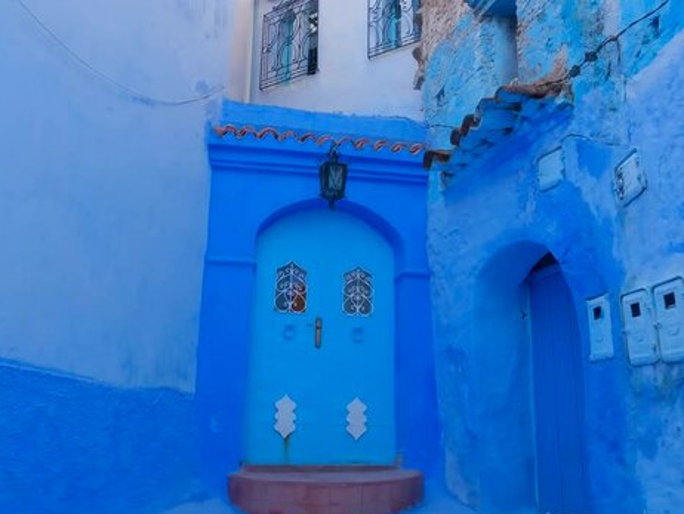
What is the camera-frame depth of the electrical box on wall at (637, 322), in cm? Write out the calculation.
Opposite edges: (634, 291), (645, 365)
Actual span parallel to the image plane ≈ 38.6 cm
Apparent span = √((645 − 634)² + (365 − 291)²) = 75 px
Focal length ≈ 700 px
Depth = focal length × actual span ÷ apparent span = 700 × 38.6 ÷ 75 = 360.3 cm
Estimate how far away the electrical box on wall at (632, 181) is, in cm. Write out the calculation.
Opposite edges: (630, 153), (630, 202)
Actual span parallel to the image plane ≈ 26.3 cm
Apparent span = 202 − 153 = 49 px
Depth = focal length × actual span ÷ apparent span = 700 × 26.3 ÷ 49 = 375.7 cm
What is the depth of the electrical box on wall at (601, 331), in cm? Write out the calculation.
Opposite edges: (598, 296), (601, 359)
Actual span parallel to the image plane ≈ 36.0 cm
Apparent span = √((601 − 598)² + (359 − 296)²) = 63 px
Depth = focal length × actual span ÷ apparent span = 700 × 36.0 ÷ 63 = 400.0 cm
